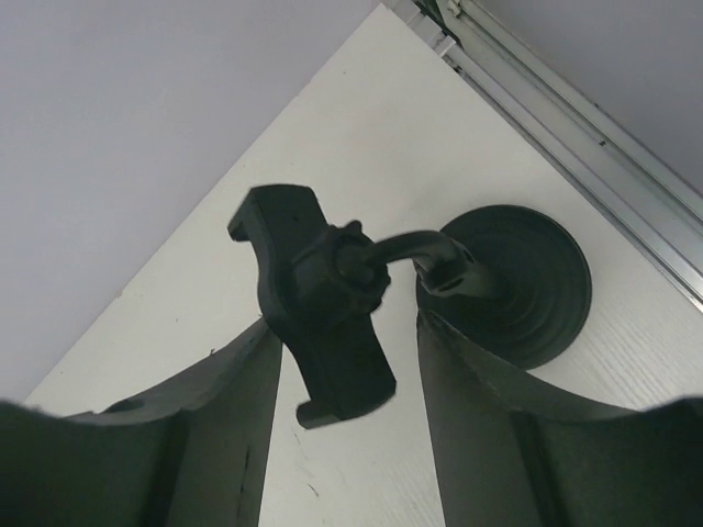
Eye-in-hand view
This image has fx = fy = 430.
Are the camera and the spot at pixel (118, 395) separated by more than 20 centimeters? Yes or no?
yes
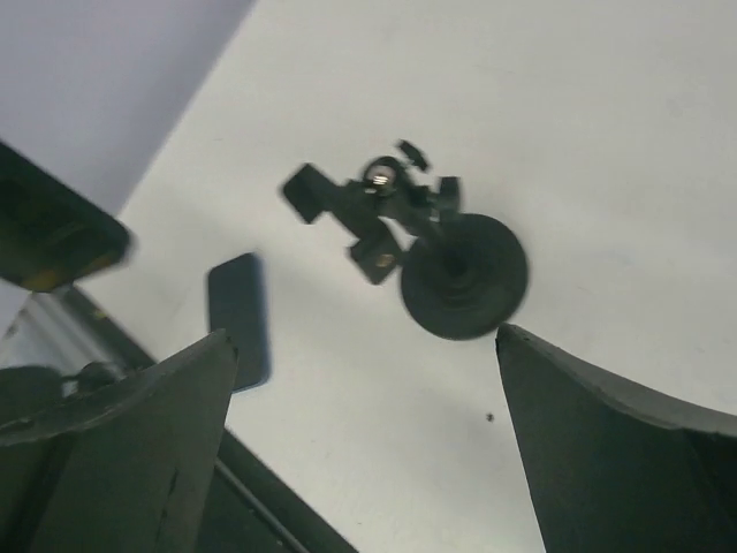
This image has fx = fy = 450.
Are the camera and the spot at pixel (223, 401) separated by more than 6.3 centimeters? Yes or no?
yes
